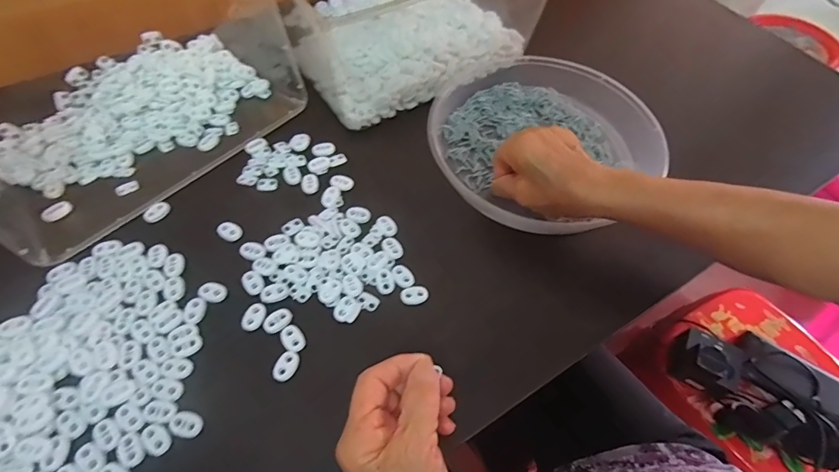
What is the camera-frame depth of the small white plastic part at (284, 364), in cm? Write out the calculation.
Edges: (295, 352), (276, 381)
Actual size across the line of sight ≈ 2.7 cm
Size in pixels = √((295 - 276)² + (381 - 352)²) = 35 px
Focal length ≈ 430 px
Depth = focal length × actual size / size in pixels = 430 × 2.7 / 35 = 33.2 cm
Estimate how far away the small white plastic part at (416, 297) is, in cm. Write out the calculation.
Edges: (399, 295), (428, 295)
Actual size across the line of sight ≈ 2.5 cm
Size in pixels = 428 - 399 = 29 px
Depth = focal length × actual size / size in pixels = 430 × 2.5 / 29 = 37.1 cm
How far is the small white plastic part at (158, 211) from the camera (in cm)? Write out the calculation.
Edges: (145, 221), (168, 203)
Actual size across the line of sight ≈ 2.8 cm
Size in pixels = √((168 - 145)² + (221 - 203)²) = 29 px
Depth = focal length × actual size / size in pixels = 430 × 2.8 / 29 = 41.5 cm
